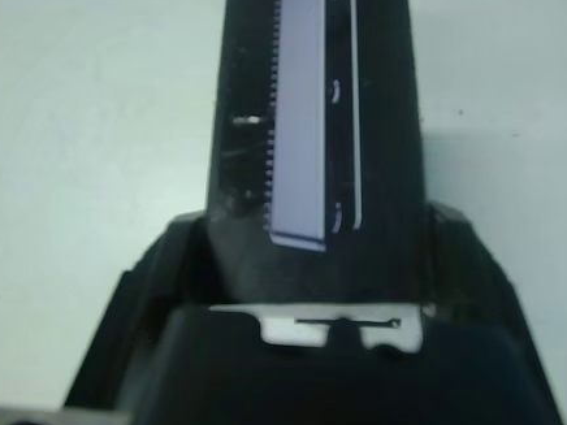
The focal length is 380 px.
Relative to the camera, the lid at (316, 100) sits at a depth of 11cm.
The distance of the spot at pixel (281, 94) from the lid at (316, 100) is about 1cm.
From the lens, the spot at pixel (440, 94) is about 21cm away.
